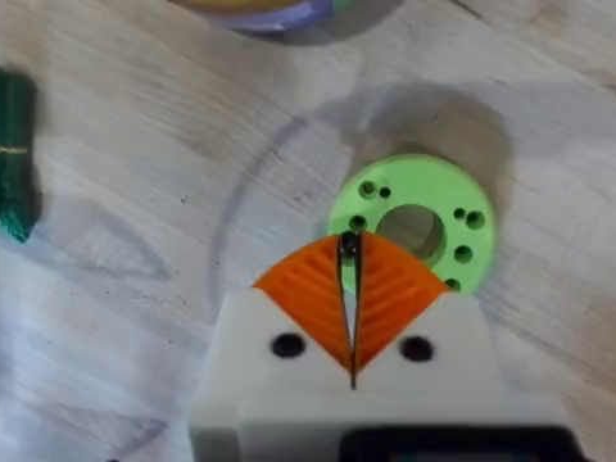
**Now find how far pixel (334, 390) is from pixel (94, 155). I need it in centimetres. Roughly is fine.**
22

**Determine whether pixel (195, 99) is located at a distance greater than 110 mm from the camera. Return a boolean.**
True

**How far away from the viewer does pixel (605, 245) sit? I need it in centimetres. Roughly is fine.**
25

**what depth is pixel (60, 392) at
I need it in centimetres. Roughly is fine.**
32

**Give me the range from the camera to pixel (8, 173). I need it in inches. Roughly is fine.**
11

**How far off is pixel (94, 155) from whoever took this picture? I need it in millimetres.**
280

